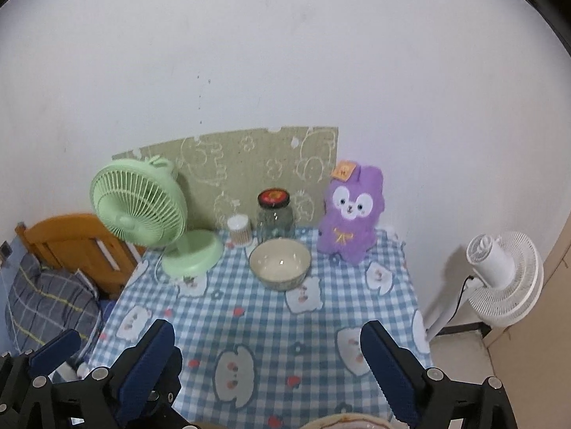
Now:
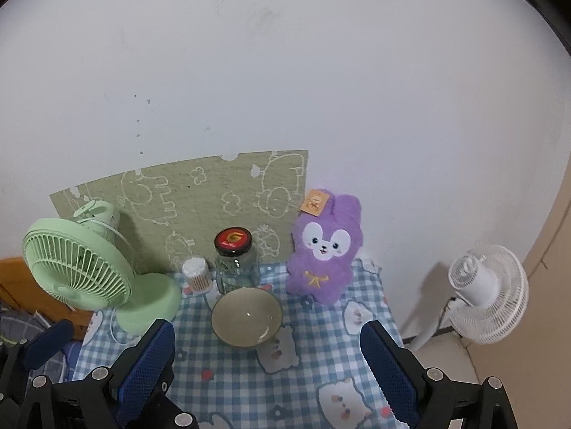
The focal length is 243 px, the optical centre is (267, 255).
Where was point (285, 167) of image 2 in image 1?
[320, 141]
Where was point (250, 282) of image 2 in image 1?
[285, 237]
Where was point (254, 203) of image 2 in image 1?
[293, 170]
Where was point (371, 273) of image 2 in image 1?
[394, 243]
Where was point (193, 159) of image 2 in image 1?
[244, 129]
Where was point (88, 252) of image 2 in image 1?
[155, 185]
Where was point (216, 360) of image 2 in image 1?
[249, 299]
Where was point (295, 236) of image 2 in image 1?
[326, 198]
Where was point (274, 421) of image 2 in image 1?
[293, 356]
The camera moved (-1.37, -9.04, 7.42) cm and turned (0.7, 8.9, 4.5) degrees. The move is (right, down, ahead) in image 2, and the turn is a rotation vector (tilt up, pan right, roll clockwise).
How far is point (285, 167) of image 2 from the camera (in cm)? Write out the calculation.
In image 1: (320, 141)
Lens distortion: too large to triangulate
Depth ≈ 42.3 cm
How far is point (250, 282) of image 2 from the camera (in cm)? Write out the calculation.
In image 1: (285, 237)
Lens distortion: small
Without the rotation = (285, 237) rotated by (-0.7, -8.9, -4.5) degrees = (246, 240)
Disparity in y = 240 − 282 = -42 px
Pixels from centre = 240 − 255 = -15 px
Depth = (focal length × move down − pixels from centre × move ahead) ÷ disparity = (243 × (-9.04) − (-15) × 7.42) ÷ (-42) = (-2196.72 − (-111.3)) ÷ (-42) = -2085.42 ÷ (-42) = 49.7 cm
